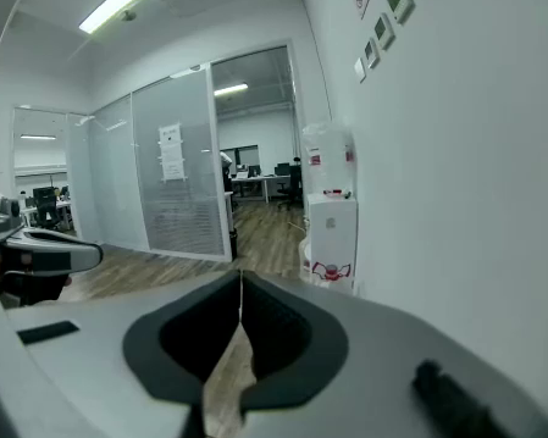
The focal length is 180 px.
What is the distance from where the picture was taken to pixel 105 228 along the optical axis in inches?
98.58

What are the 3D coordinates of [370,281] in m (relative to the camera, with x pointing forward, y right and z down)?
(0.918, 0.492, 0.326)

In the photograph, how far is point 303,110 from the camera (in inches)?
62.03

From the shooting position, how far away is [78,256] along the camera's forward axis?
13.1 cm

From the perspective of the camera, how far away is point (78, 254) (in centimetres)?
13.0

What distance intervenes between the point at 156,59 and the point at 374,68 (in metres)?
2.701

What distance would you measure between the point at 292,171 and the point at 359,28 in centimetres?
384.3

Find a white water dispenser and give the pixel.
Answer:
(330, 198)

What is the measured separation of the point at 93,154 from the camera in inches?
83.76

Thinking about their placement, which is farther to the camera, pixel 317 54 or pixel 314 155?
pixel 317 54

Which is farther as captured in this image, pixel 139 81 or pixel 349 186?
pixel 139 81

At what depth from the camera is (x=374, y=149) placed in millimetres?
737

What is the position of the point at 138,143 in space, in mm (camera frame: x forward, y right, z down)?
(1949, -1852, -986)

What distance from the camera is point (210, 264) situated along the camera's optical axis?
2.179 m

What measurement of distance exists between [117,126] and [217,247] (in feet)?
7.822

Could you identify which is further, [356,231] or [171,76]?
[171,76]

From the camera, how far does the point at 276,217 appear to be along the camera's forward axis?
12.844ft

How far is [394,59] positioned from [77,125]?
413.6 centimetres
